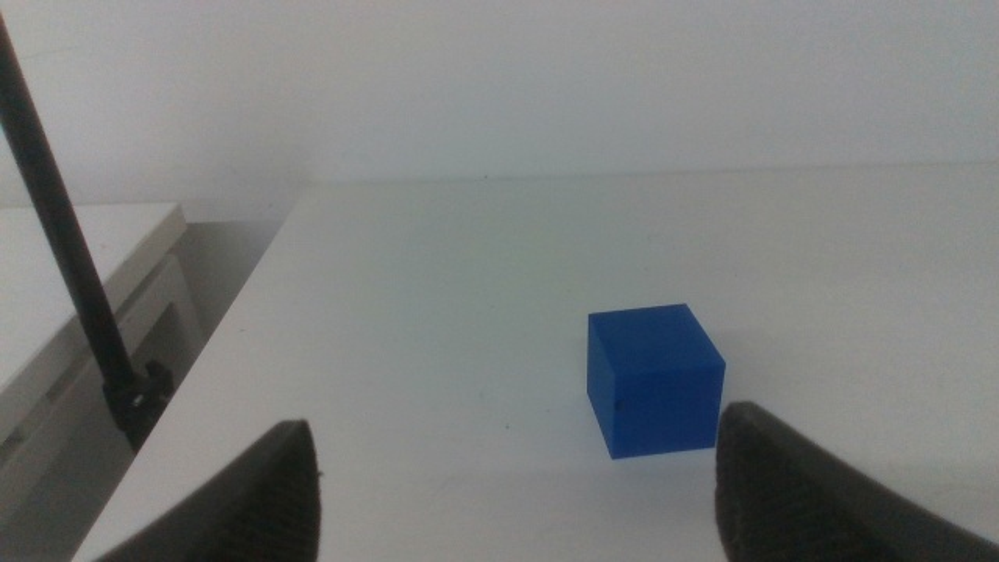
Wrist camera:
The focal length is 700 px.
Which direction and how far sideways to align the fingertips with the blue cube?

64mm right

Looking down the gripper's axis, how far ahead of the tips is the thin black rod?

~315mm

Along the approach vector, what's the offset from the TCP to the blue cube?

~170mm

